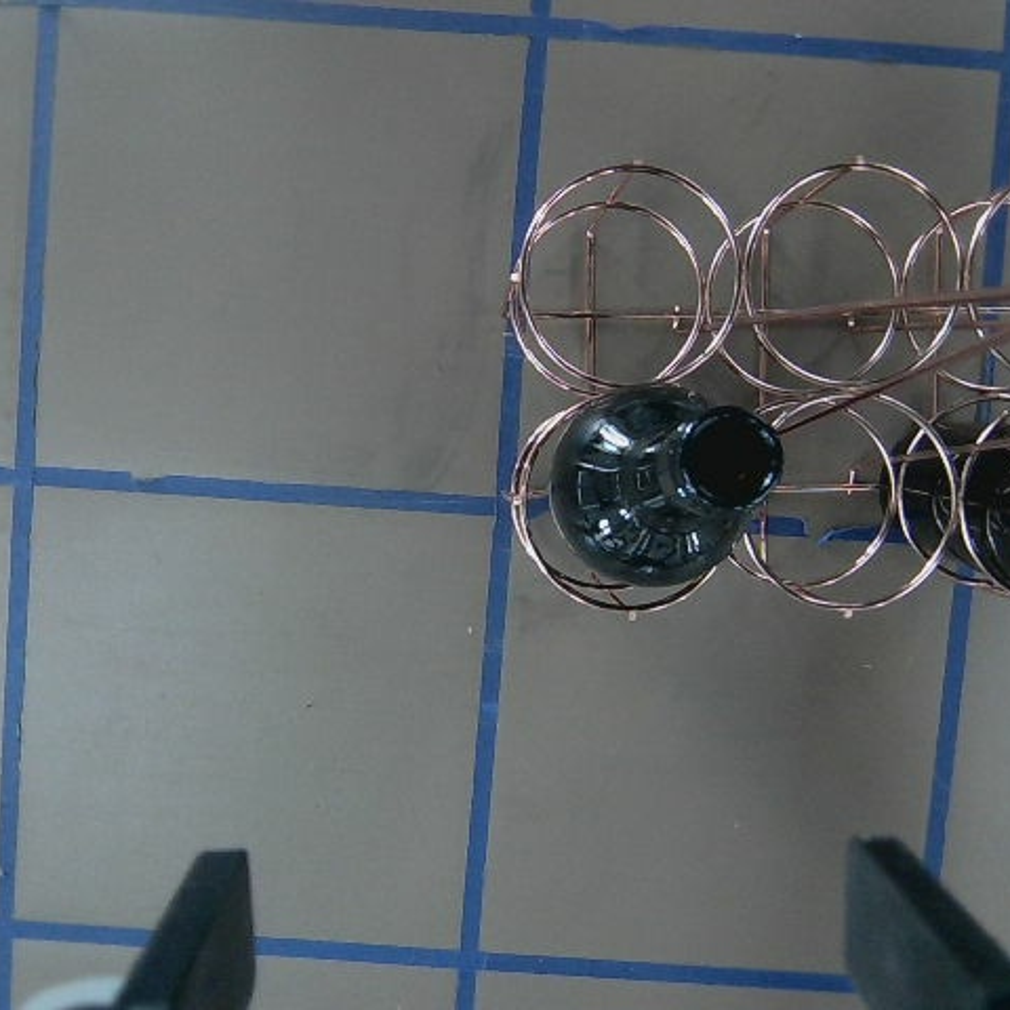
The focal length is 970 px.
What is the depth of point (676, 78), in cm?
48.4
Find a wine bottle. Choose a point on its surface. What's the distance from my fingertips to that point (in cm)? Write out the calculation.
Where the fingertips would meet: at (543, 864), depth ≈ 16.0 cm
Wine bottle: at (659, 478), depth ≈ 27.2 cm
Forward = object depth - fingertip depth = 27.2 - 16.0 = 11.2 cm
Right of the fingertips ≈ 4.0 cm
Down from the fingertips ≈ -6.6 cm
Total distance = sqrt(forward^2 + right^2 + down^2) = sqrt(11.2^2 + 4.0^2 + (-6.6)^2) = 13.6 cm
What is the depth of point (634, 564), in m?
0.333
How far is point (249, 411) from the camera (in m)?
0.494
